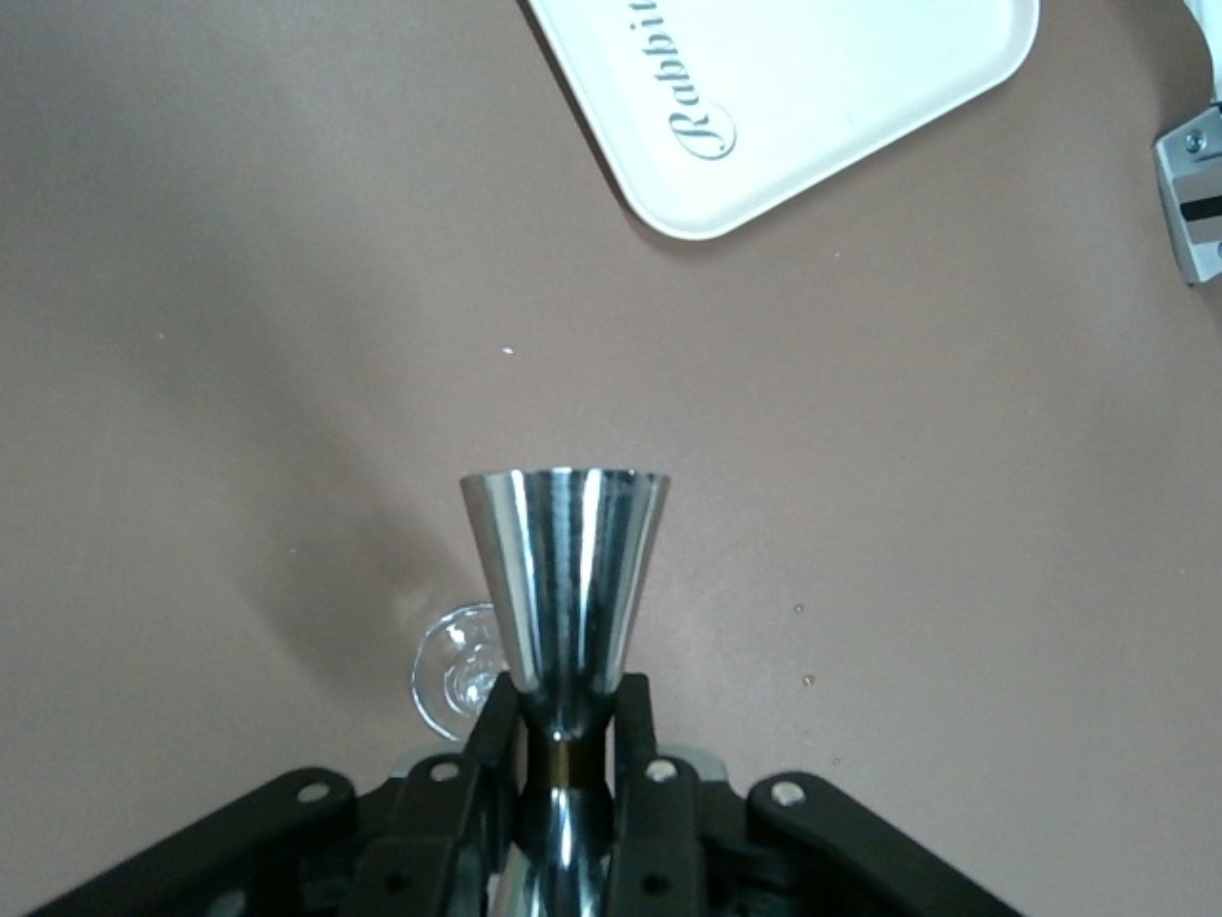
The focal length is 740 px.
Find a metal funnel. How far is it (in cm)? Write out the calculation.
Position in the image: (562, 533)
Edge pixels: (565, 469), (565, 740)
Apparent size = 740 - 469 = 271 px
Actual size: about 4.7 cm
Distance from the camera = focal length * actual size / apparent size = 740 * 4.7 / 271 = 12.8 cm
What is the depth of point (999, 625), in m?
0.402
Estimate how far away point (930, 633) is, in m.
0.394
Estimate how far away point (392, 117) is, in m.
0.302
